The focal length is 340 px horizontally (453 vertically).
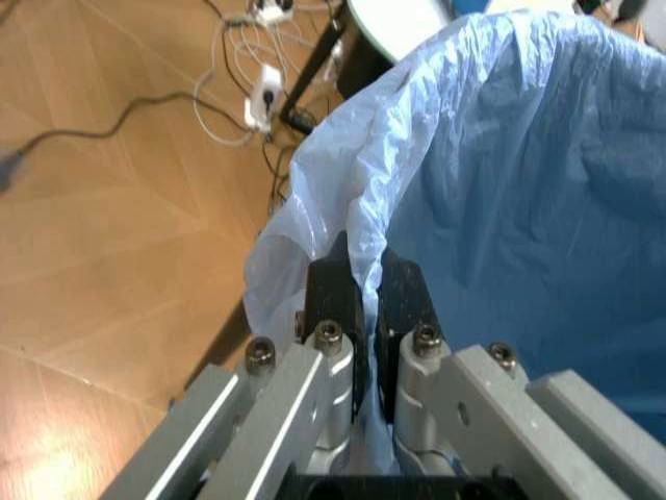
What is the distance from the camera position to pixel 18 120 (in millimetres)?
813

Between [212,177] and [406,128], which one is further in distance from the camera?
[212,177]

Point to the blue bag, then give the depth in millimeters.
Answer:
(500, 168), 172 millimeters

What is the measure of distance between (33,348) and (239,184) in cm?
60.6

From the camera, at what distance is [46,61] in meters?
0.906

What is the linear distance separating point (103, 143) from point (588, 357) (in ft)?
3.537

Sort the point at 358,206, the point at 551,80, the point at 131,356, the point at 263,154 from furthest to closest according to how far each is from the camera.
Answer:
the point at 263,154
the point at 131,356
the point at 551,80
the point at 358,206

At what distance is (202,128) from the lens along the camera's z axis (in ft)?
3.604

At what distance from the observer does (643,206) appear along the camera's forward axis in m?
0.163

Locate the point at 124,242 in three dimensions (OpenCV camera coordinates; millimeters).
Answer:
(-518, -19, 838)

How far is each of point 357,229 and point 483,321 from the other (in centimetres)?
15.3

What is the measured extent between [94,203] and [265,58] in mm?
835

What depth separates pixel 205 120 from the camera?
1.119 m

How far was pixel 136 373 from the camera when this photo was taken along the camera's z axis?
0.748 metres

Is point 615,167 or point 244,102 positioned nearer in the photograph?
point 615,167

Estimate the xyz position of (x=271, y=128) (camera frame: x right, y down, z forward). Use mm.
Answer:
(-219, -339, 1230)

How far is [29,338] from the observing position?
2.207ft

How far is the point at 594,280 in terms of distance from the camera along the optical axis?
0.186 metres
